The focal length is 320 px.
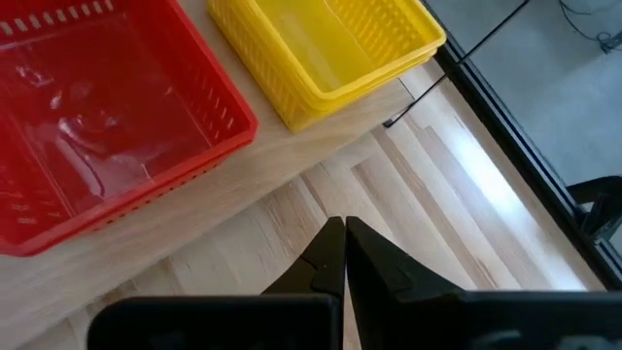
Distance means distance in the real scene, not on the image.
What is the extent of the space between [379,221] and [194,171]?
0.178 m

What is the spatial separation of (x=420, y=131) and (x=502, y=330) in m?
0.317

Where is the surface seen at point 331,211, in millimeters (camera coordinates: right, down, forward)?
(13, 30, 274)

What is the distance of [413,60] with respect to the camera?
20.0 cm

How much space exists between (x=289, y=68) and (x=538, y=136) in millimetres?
2067

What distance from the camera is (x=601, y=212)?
33.6 cm

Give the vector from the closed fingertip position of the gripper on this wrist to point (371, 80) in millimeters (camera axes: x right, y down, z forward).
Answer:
(20, -74, 70)

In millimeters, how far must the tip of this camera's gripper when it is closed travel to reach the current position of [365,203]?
181

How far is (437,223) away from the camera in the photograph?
30.3 centimetres

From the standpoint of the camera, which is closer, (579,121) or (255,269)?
(255,269)

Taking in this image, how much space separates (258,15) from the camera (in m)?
0.173

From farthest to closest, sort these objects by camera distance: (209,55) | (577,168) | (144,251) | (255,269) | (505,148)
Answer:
1. (577,168)
2. (505,148)
3. (255,269)
4. (144,251)
5. (209,55)

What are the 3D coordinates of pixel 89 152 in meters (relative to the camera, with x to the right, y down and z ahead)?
(-0.134, -0.015, 0.185)

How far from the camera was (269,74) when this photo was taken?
203 mm

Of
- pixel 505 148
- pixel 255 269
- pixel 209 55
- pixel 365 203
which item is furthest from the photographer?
pixel 505 148

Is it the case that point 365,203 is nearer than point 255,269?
No

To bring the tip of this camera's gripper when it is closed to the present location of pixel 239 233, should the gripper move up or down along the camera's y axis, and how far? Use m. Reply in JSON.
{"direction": "down", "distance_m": 0.025}

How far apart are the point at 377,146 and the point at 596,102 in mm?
2551

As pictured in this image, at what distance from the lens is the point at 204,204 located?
0.200m

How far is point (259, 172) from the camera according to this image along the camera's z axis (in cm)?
21.9

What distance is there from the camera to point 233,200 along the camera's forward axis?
0.208 metres

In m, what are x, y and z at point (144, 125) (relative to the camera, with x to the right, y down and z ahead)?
(-0.110, -0.032, 0.199)

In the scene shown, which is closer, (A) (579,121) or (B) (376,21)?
(B) (376,21)

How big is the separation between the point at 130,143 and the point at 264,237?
11.5 cm

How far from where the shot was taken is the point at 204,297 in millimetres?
36

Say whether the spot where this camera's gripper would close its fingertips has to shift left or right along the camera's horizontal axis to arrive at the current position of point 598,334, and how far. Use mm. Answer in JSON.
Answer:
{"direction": "right", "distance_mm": 22}

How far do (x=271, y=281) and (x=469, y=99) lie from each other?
0.301 metres
